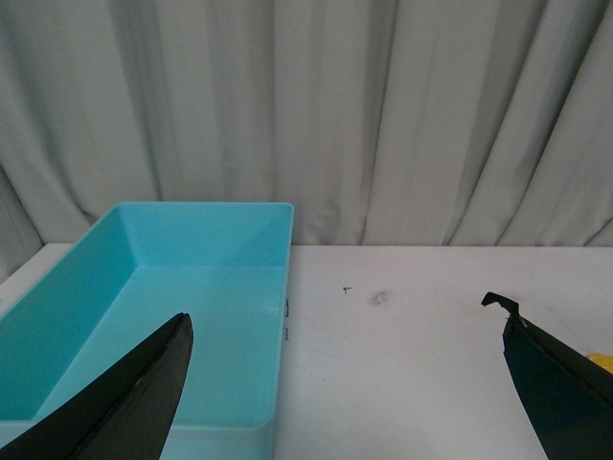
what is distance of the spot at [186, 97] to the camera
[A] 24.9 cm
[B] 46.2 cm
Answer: B
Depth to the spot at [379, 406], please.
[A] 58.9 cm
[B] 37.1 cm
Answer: B
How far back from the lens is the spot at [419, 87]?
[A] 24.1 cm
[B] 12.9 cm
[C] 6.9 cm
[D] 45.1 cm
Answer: D
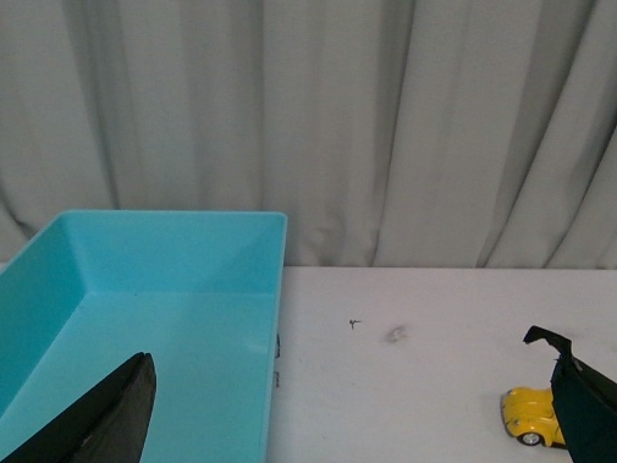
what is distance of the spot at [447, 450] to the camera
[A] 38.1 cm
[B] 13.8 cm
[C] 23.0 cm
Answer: A
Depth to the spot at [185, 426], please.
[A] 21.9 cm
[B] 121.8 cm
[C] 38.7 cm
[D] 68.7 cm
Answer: C
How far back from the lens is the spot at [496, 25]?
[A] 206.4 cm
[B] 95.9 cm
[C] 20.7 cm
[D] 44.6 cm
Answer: D
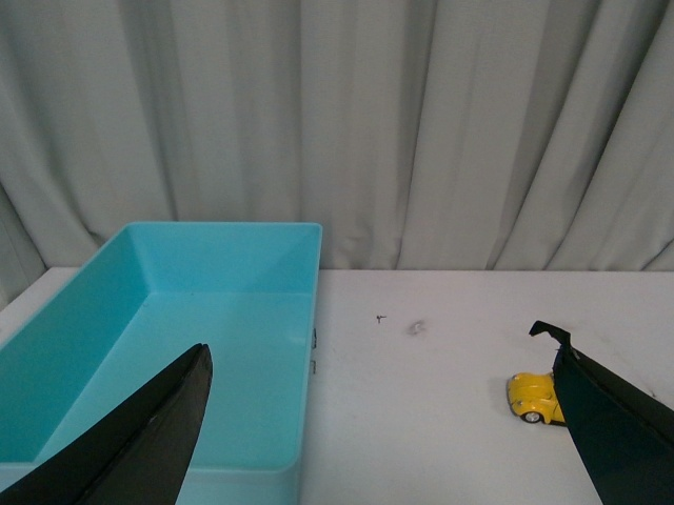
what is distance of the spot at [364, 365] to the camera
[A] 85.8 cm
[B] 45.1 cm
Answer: B
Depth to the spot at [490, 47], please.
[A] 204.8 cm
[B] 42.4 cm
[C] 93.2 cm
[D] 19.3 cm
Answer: B
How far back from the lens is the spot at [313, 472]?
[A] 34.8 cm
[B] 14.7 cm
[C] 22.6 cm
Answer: A
